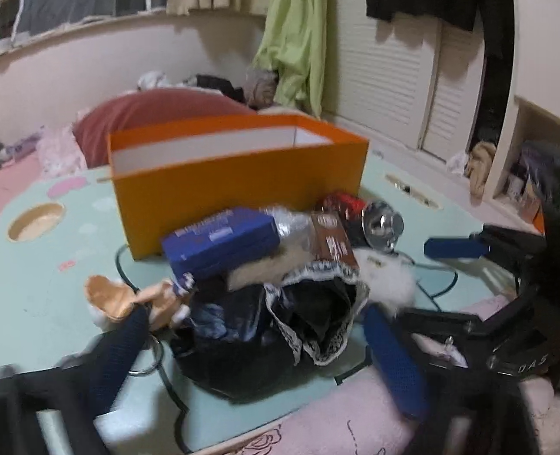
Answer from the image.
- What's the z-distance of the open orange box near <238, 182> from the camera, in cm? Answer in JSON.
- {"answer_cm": 18.9}
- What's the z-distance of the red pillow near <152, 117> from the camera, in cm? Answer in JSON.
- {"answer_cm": 34.7}
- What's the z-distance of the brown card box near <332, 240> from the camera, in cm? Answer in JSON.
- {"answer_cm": 15.4}
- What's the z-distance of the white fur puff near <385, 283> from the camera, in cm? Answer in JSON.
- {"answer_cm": 14.8}
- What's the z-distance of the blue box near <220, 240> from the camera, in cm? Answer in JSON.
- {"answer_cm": 14.3}
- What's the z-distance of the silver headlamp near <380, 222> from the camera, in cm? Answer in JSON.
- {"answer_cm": 17.4}
